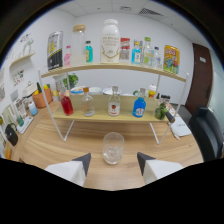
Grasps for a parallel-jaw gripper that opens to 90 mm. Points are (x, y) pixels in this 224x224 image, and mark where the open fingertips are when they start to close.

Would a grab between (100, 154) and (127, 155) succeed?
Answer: No

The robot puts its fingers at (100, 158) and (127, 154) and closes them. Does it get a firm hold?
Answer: No

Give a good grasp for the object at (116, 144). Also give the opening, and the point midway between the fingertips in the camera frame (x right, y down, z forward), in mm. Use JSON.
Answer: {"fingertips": [[100, 144], [126, 145]], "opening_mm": 81, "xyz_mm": [4, 102, 259]}

